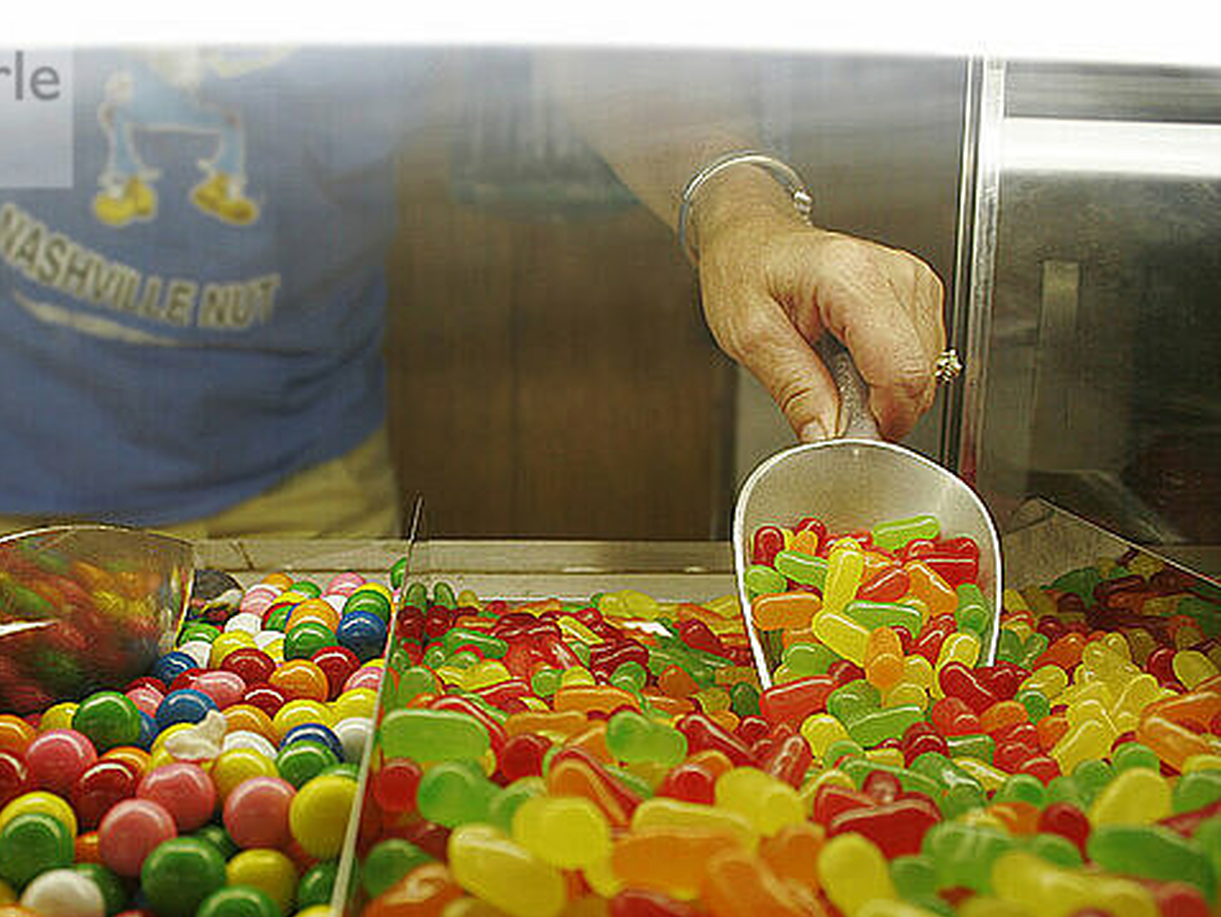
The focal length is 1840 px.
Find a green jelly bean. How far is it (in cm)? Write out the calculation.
Location: (1153, 856)
Edge pixels: (1089, 839), (1214, 872)
Span in pixels = sqrt((1214 - 1089)^2 + (872 - 839)^2) = 129 px
True span: about 1.8 cm
Depth = focal length * true span / span in pixels = 1840 * 1.8 / 129 = 25.7 cm
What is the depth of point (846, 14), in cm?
35.6
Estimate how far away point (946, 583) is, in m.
0.380
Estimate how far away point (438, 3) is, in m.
0.341
